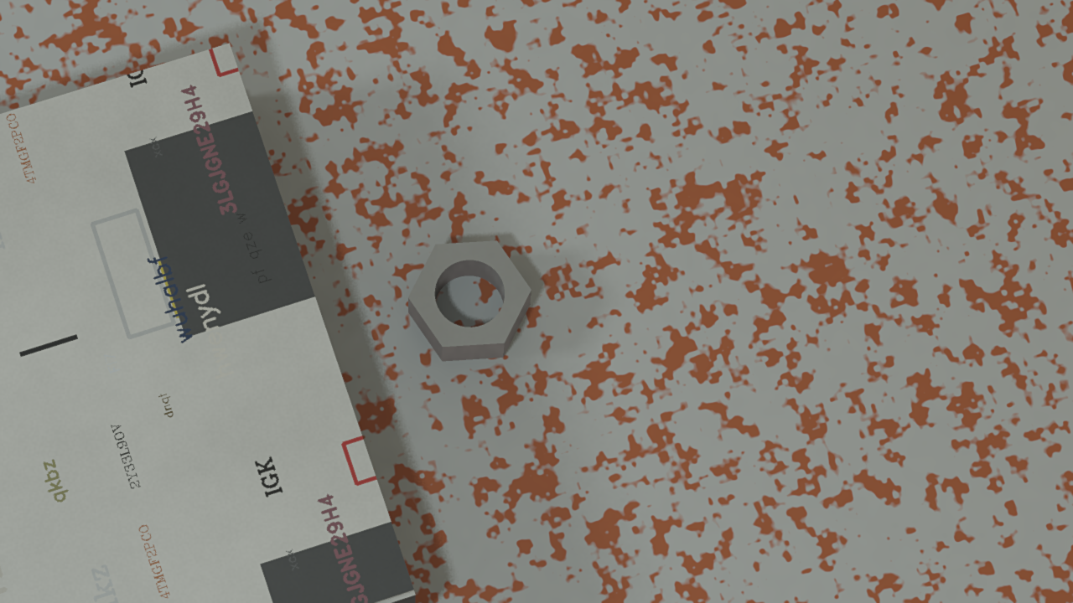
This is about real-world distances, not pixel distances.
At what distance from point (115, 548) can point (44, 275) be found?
0.222ft

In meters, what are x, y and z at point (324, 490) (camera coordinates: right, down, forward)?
(-0.049, 0.044, 0.989)

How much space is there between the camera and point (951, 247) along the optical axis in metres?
1.046

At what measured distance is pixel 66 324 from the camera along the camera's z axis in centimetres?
99.8

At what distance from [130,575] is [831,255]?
0.191 metres

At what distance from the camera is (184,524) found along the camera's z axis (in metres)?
0.986

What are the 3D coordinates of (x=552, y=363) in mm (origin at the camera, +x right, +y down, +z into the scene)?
(4, 15, 1035)

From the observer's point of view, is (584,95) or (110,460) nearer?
(110,460)

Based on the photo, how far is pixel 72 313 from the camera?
0.999m

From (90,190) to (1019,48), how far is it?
23.4 centimetres

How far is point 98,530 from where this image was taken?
3.231ft

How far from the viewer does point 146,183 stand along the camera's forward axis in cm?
100.8

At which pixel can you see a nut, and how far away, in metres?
[477, 265], 1.031 metres

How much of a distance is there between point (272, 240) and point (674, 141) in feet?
0.360

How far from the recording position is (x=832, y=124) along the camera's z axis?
105.4cm

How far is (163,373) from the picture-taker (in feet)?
3.266

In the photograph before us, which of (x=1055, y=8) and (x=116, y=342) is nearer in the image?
(x=116, y=342)
